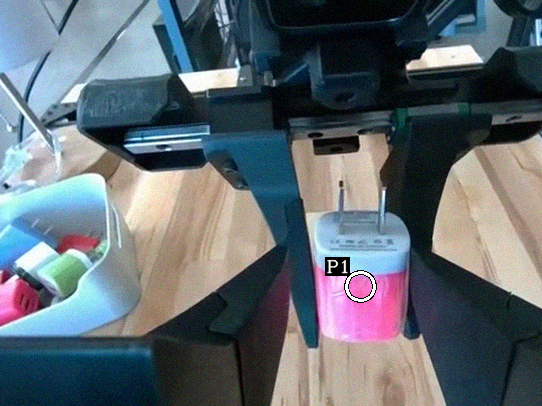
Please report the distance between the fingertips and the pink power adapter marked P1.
roughly 6 mm

